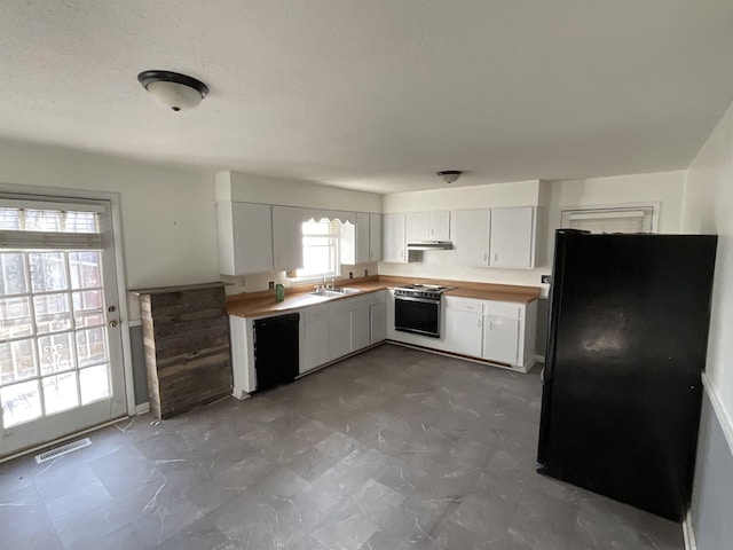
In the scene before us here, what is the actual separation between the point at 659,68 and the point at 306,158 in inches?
93.4

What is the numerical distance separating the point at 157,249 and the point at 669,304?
4037mm

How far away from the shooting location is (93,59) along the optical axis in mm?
1368

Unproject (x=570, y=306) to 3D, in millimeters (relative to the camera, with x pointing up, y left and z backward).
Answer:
(-206, -1339, -2344)

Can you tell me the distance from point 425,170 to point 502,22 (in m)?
2.52

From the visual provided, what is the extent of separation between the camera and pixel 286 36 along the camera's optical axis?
4.00ft

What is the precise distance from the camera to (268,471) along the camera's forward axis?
256cm

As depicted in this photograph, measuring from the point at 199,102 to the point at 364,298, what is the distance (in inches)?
139

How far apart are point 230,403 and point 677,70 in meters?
4.00

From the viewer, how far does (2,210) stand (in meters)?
2.61

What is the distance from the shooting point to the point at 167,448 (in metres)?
2.85

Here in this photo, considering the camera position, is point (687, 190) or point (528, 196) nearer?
point (687, 190)

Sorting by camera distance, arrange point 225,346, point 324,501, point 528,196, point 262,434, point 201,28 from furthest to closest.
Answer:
1. point 528,196
2. point 225,346
3. point 262,434
4. point 324,501
5. point 201,28

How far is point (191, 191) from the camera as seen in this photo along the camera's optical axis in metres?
3.69

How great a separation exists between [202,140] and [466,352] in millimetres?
3829

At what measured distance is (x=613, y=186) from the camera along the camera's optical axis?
410 cm

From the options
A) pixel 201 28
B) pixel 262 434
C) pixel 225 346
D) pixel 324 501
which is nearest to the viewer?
pixel 201 28

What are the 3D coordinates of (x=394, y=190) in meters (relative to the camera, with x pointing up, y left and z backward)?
(1.24, -0.41, -5.25)

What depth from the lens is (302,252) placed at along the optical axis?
4508 millimetres

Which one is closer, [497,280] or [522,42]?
[522,42]

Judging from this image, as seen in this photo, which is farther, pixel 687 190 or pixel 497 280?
pixel 497 280

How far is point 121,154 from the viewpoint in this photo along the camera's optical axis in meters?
2.95

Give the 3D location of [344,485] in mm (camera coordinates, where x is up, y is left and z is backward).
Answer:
(-1419, 151, -2416)
